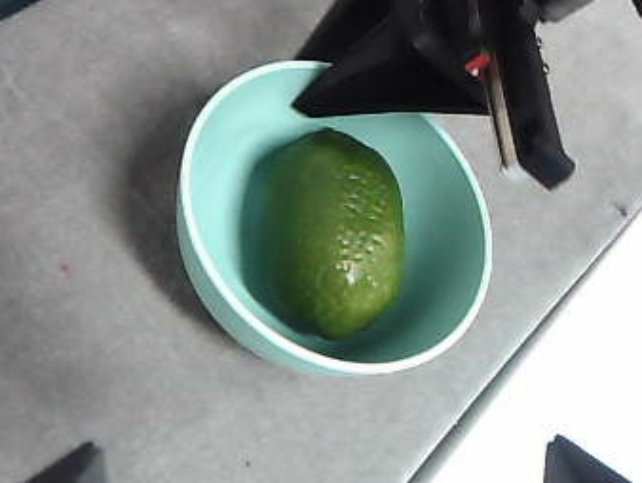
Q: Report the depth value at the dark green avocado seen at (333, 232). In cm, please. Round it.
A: 31 cm
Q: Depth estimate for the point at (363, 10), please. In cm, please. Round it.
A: 33 cm
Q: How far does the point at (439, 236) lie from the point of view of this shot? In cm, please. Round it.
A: 34 cm
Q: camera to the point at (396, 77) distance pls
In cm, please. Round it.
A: 31 cm
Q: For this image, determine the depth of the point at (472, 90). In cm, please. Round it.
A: 30 cm
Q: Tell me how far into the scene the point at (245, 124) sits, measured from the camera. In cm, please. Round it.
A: 33 cm
